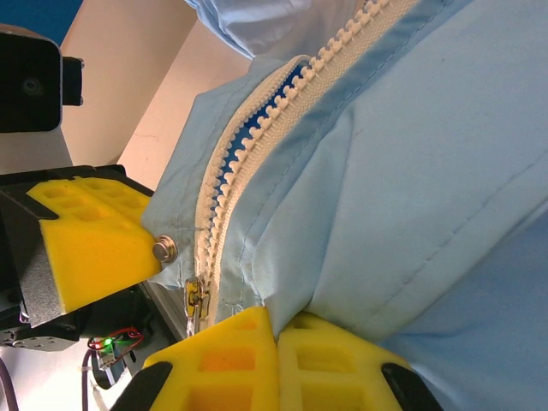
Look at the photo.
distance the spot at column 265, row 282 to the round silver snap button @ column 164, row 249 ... 4.9 cm
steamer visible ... No
